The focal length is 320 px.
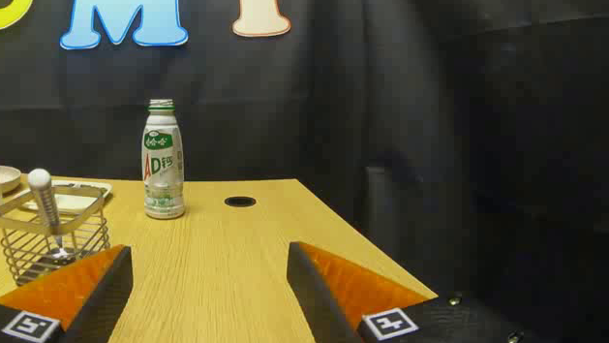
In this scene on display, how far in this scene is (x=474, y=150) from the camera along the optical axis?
560mm

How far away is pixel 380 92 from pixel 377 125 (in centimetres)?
9.9

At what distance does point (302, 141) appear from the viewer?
86.8 cm

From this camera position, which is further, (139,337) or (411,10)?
(411,10)

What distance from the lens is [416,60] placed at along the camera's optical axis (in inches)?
26.80

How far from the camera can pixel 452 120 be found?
0.60 meters

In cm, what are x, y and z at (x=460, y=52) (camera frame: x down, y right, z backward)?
(-25.3, 34.3, -56.2)

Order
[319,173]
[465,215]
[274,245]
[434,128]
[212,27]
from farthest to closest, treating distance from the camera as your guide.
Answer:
[319,173], [212,27], [434,128], [465,215], [274,245]

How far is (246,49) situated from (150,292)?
0.74m

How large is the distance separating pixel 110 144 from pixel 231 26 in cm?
49.2

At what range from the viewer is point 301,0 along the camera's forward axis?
802 millimetres

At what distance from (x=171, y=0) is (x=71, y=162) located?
0.58 metres

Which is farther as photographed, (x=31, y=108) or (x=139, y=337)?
(x=31, y=108)

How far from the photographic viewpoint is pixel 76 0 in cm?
57.8

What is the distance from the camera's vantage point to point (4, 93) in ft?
1.78

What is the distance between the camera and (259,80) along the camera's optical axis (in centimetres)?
80.4

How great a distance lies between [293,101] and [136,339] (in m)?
0.77

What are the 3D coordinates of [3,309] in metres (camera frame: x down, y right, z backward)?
(0.056, -0.084, -0.055)

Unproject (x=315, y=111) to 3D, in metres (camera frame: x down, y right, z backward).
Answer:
(-0.185, 0.033, -0.865)

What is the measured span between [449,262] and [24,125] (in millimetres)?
1086

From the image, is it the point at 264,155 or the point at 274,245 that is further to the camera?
the point at 264,155

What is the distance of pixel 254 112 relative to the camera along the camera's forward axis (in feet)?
2.67

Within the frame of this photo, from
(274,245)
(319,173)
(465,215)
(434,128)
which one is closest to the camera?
(274,245)
